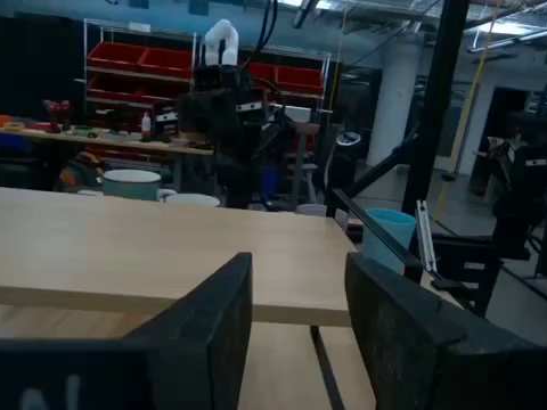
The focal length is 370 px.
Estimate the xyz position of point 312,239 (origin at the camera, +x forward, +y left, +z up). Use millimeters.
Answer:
(334, -35, -31)

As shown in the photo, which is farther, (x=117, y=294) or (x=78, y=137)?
(x=78, y=137)

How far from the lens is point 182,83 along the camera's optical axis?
369.4 cm

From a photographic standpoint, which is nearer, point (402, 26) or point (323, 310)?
point (323, 310)

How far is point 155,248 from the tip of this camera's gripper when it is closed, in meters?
0.19

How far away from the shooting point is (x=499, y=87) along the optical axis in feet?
13.12

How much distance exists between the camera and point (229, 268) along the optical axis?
0.308 feet

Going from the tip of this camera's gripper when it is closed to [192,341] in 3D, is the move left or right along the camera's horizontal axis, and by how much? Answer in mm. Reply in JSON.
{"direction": "left", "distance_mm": 22}

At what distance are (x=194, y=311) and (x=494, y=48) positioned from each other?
15.713 ft

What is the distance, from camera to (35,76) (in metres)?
3.57

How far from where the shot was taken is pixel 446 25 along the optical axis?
0.70 m

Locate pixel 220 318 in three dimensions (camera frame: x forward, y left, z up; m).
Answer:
(0.066, 0.010, -0.020)

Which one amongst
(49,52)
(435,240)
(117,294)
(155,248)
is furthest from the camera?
(49,52)

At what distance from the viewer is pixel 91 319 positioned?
400mm

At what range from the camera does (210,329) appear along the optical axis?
0.06 metres

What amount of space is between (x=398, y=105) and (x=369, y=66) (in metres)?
0.54

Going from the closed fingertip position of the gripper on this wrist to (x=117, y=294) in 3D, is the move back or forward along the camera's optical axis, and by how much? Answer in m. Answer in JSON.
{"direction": "forward", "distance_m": 0.096}

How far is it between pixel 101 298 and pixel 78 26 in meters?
4.26

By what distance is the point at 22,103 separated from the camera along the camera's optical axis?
353.5cm

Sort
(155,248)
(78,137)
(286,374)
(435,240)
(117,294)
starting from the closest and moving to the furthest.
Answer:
(117,294) < (155,248) < (286,374) < (435,240) < (78,137)

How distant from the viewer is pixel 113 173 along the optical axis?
0.62 meters

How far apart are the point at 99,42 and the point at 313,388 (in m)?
4.19

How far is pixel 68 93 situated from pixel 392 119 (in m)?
3.40

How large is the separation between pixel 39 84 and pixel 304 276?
4216mm

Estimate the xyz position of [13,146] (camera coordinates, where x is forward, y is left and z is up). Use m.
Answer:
(2.759, 1.972, 0.444)

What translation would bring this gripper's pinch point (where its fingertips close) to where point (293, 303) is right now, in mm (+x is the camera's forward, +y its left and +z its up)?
(109, -2, -38)
